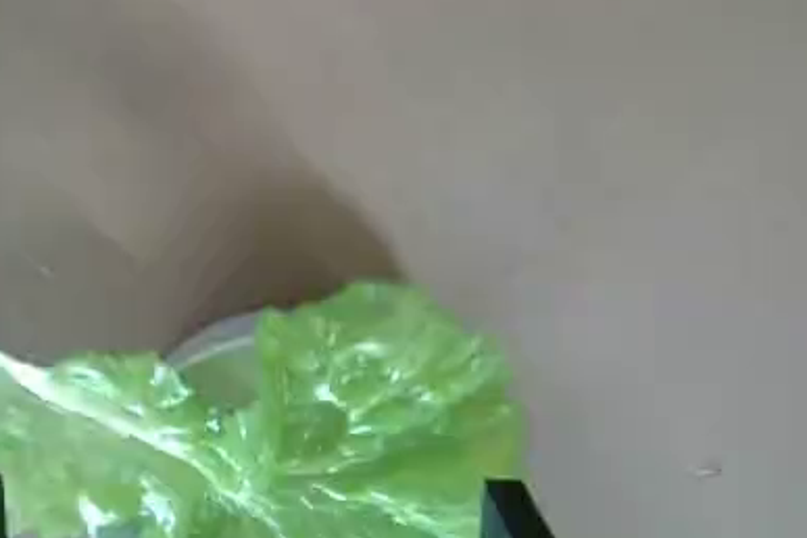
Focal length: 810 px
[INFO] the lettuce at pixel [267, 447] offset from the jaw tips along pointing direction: 2.3 inches
